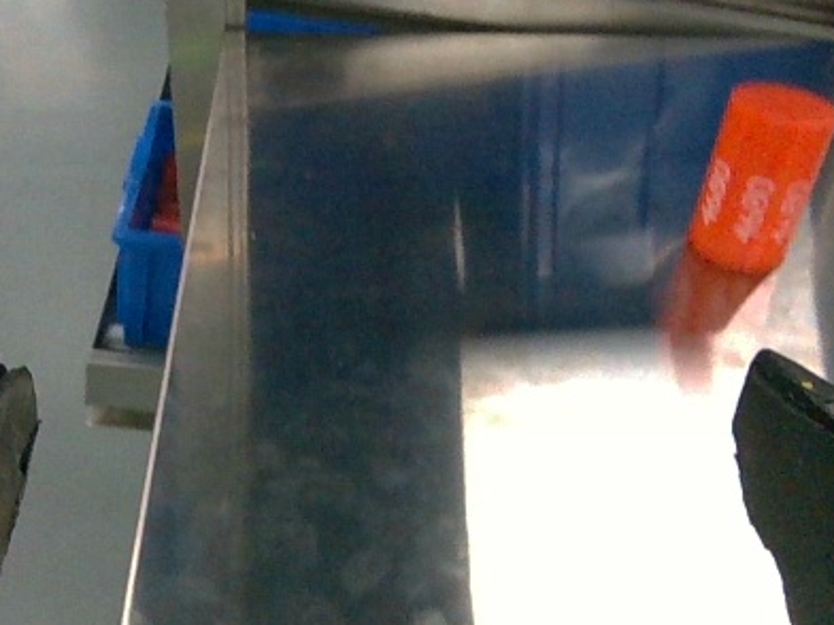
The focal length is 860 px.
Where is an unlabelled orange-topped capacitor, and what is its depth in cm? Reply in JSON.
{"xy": [777, 132], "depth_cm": 39.2}
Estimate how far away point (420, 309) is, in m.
0.399
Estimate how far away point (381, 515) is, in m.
0.293
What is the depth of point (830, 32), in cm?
75.3
